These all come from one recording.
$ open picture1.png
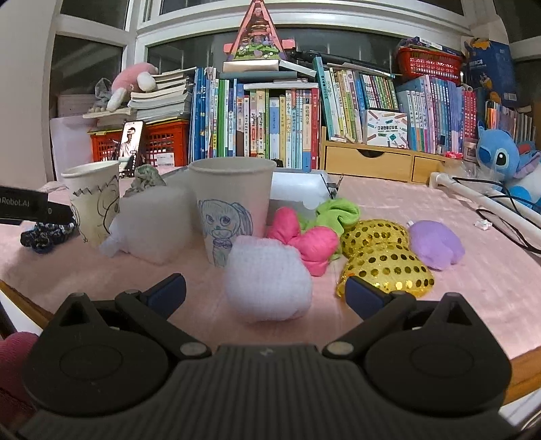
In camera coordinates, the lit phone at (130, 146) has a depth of 61 centimeters.
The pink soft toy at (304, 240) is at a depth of 20 centimeters.
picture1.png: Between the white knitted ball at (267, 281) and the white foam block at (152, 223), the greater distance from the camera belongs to the white foam block.
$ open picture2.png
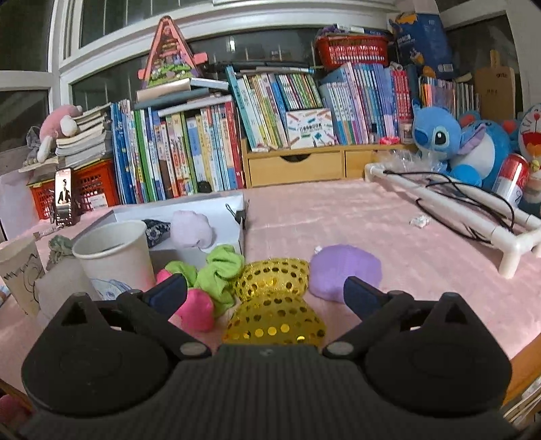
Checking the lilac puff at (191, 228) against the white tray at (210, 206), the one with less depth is the lilac puff.
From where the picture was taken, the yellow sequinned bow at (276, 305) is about 18 centimeters away.
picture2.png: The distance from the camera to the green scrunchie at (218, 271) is 21 centimeters.
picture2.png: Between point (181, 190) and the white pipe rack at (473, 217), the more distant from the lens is point (181, 190).
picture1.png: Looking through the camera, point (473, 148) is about 51 centimeters away.
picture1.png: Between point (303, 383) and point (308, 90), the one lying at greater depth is point (308, 90).
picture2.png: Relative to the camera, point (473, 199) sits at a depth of 33 centimeters.
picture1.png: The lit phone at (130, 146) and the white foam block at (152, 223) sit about 53 centimeters from each other.
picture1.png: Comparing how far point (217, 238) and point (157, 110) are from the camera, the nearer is point (217, 238).
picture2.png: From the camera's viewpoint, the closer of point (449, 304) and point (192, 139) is point (449, 304).
